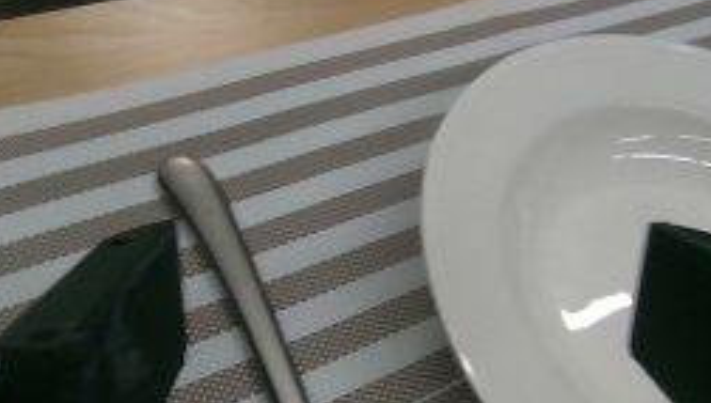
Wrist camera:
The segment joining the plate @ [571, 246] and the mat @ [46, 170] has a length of 19 centimetres.
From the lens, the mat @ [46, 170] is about 21 centimetres away.
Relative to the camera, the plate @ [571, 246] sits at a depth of 22 centimetres.
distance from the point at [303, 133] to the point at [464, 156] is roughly 7 centimetres
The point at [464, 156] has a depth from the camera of 21 centimetres.
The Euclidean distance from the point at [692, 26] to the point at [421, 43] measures 16 centimetres.
